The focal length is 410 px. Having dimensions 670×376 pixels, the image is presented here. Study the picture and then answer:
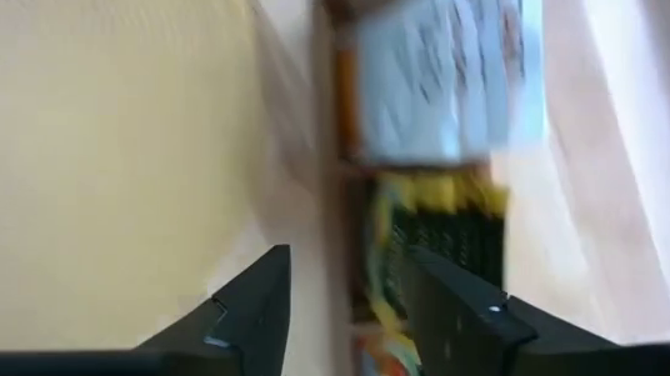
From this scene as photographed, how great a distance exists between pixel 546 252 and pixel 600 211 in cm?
4.0

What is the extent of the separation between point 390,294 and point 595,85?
17.5 centimetres

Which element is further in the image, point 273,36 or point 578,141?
point 578,141

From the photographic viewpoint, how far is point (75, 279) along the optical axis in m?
0.224

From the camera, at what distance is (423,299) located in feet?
0.302

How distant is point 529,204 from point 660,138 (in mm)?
87

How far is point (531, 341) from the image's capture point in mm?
61

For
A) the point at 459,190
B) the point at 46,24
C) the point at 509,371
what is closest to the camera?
the point at 509,371

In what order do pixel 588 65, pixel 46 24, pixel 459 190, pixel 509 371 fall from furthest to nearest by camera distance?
pixel 588 65 → pixel 46 24 → pixel 459 190 → pixel 509 371

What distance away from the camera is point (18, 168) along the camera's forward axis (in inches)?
8.47

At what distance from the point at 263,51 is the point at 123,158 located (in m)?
0.097

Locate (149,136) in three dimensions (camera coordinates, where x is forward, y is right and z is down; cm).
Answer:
(22.1, -10.3, -2.8)

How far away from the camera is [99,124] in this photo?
21.8 centimetres

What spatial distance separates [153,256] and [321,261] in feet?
0.319

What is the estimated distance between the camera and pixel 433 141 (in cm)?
16.6

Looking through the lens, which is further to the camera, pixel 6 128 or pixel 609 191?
pixel 609 191

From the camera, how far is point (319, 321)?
0.241m

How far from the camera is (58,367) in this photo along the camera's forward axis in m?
0.032

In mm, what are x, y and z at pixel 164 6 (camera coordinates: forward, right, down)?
(216, -92, -97)

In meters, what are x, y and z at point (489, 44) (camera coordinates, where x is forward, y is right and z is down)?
(0.153, 0.056, -0.053)

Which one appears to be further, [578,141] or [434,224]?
[578,141]

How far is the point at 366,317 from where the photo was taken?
0.644ft

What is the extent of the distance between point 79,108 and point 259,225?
118 mm
